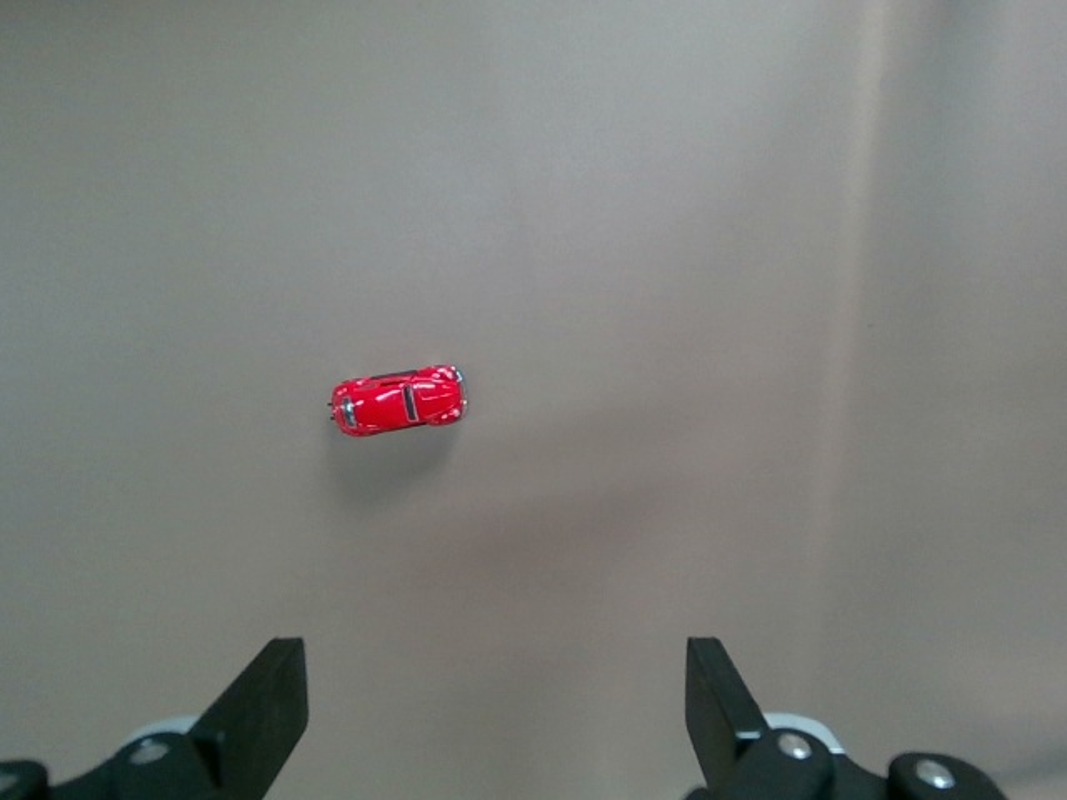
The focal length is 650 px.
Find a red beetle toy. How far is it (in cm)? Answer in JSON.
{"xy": [397, 400], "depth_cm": 50.6}
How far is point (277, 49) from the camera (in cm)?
49.1
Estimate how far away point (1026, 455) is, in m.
0.580
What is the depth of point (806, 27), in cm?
50.2
